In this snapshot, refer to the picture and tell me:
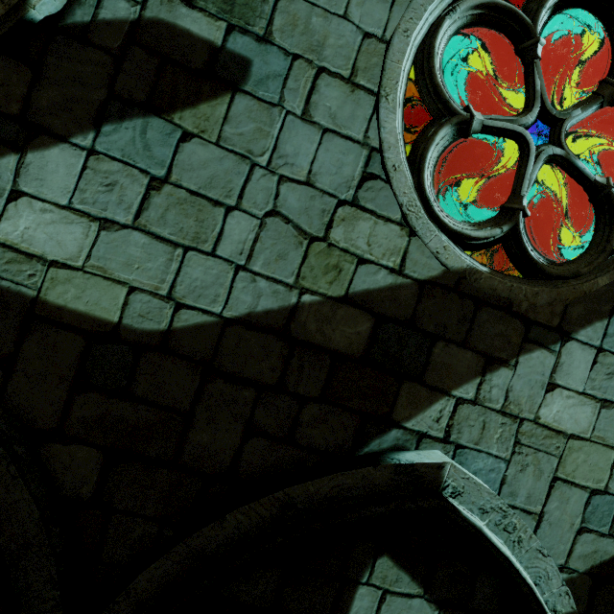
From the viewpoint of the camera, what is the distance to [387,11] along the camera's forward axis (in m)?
2.32

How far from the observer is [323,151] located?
2307 millimetres

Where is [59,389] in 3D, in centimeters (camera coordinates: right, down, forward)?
(-172, 57, 213)

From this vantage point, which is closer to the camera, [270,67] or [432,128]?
[270,67]

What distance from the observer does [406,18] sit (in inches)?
92.4

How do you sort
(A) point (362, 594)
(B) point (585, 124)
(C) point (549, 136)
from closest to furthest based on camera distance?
1. (A) point (362, 594)
2. (C) point (549, 136)
3. (B) point (585, 124)

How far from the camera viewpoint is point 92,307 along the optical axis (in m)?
2.14

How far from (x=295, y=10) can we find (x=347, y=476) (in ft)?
11.2

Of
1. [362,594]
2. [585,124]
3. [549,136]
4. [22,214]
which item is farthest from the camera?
[585,124]

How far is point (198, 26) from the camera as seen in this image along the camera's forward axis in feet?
7.04

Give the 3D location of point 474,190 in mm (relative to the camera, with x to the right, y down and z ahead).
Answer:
(4814, -3352, 8828)

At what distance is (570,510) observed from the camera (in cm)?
273

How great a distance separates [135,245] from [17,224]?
0.75 meters

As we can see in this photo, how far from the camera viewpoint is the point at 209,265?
2232 mm

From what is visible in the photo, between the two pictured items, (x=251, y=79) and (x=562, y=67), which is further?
(x=562, y=67)

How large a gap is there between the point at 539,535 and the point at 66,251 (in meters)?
4.44

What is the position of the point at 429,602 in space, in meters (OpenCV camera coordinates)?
(0.97, 2.35, 2.44)

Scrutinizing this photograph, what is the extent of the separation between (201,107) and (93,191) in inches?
37.4

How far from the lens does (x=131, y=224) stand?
215 cm

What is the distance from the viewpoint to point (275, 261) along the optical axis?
2.29 meters

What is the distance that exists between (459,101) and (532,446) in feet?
31.2

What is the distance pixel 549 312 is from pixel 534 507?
1.71 meters
